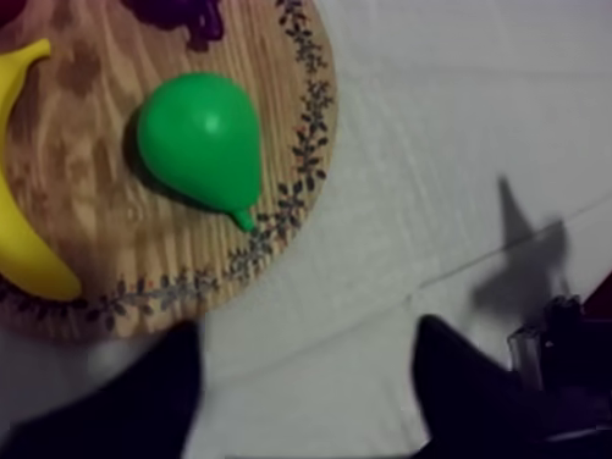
**What's the grasp width for the pear at pixel column 200, row 138 (cm)? Roughly is fine. Reply in plain English.**
Around 7 cm, I'd say.

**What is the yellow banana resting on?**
The round wooden board

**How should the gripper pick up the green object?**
Close the fingers gently around its rounded sides so it doesn't roll or slip away.

**So how far is the pear at pixel column 200, row 138 from the wooden board at pixel column 94, row 213 (cm)? Roughly is fine. Reply in plain English.**
My estimate is 8 cm.

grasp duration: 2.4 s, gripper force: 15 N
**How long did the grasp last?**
The grasp lasted 2.4 s.

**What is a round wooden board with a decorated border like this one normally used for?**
It is normally used for serving or displaying food.

